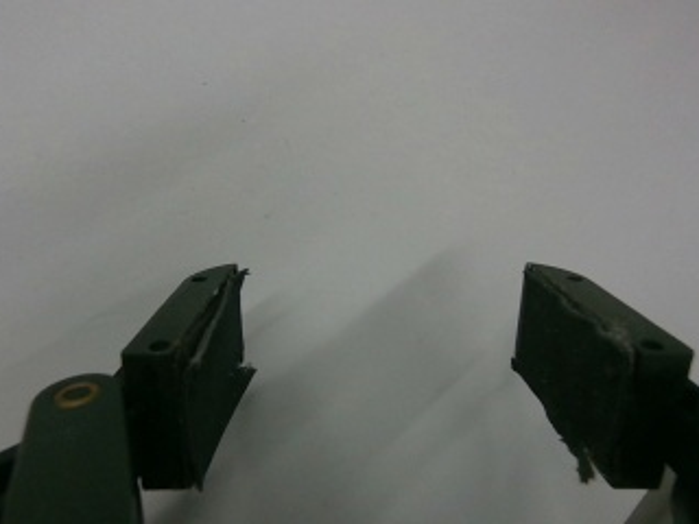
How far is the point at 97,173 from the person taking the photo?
5.23 inches

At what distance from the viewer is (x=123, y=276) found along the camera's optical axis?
122mm

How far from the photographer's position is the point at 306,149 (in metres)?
0.149

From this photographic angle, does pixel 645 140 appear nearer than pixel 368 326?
No

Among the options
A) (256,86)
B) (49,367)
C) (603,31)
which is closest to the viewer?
(49,367)

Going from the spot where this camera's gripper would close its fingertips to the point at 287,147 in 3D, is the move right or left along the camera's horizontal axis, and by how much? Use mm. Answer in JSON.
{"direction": "left", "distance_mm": 28}

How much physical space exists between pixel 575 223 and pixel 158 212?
5.21 inches

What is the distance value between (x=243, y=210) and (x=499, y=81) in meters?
0.110

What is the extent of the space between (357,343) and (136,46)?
120 millimetres

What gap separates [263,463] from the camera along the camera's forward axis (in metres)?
0.110

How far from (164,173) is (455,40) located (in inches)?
4.76

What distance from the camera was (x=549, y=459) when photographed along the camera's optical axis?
12.5 cm

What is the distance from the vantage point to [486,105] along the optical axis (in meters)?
0.172

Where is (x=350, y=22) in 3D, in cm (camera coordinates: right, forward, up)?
(0.0, 17.4, 8.9)

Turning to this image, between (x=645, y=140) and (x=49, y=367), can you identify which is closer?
(x=49, y=367)

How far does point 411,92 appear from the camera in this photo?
0.549ft

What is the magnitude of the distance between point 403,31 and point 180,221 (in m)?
0.112

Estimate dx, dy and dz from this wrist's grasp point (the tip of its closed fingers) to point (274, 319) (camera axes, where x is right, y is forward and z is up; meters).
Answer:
(-0.029, 0.013, -0.009)

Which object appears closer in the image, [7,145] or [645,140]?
[7,145]

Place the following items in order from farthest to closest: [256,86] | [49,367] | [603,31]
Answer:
[603,31], [256,86], [49,367]

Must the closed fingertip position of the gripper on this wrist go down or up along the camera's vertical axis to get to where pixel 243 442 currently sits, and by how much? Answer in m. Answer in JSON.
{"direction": "down", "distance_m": 0.036}

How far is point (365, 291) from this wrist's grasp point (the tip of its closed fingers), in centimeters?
2.1

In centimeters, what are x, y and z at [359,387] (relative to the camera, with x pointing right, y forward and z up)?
(0.3, 12.2, -3.2)

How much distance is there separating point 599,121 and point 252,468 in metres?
0.172

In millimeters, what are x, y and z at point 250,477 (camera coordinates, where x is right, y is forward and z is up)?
(-23, 108, -49)

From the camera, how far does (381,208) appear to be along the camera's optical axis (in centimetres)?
14.6

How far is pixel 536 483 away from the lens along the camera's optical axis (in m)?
0.121
